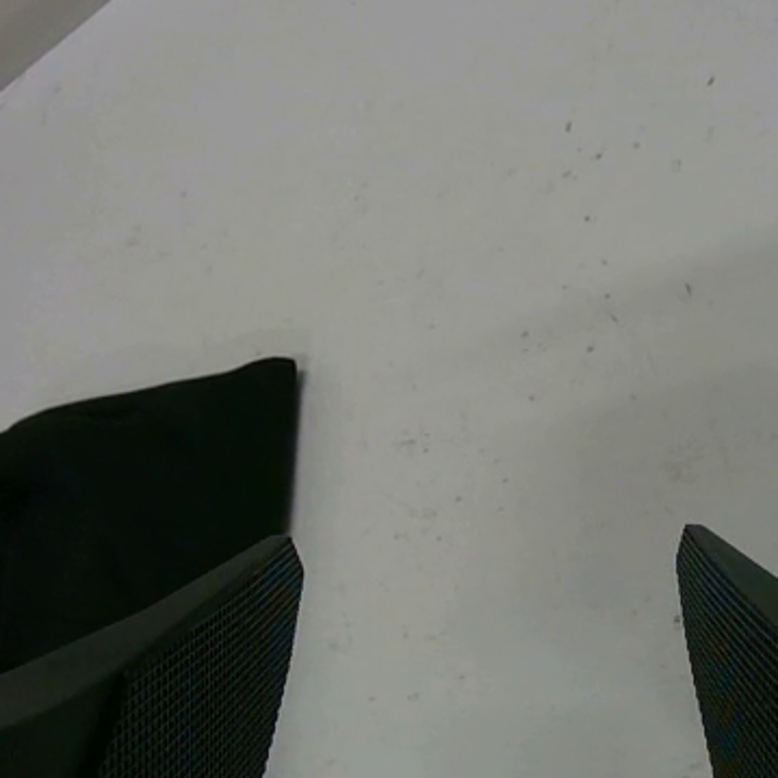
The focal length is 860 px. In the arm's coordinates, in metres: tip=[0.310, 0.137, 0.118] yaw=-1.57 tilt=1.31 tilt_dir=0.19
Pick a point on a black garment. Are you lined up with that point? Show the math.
Black garment: pixel (113, 497)
Going straight down, the gripper lands at: (713, 623)
Error right in the picture ≈ -0.257 m
Error up in the picture ≈ 0.077 m
Picture right, in the arm's axes = (cos(yaw), sin(yaw)) = (cos(-1.57), sin(-1.57)) = (0.001, -1.000)
Picture up, in the arm's axes = (-sin(yaw), cos(yaw)) = (1.000, 0.001)
Move = error right · picture right + error up · picture up = -0.257 · (0.001, -1.000) + 0.077 · (1.000, 0.001) = (0.077, 0.257) m
New position = tip + move = (0.310, 0.137) + (0.077, 0.257) = (0.387, 0.394) m
Distance to move = √(0.077² + 0.257²) = 0.268 m
Lined up (within 0.02 m)? 0.268 ≥ 0.02, so no
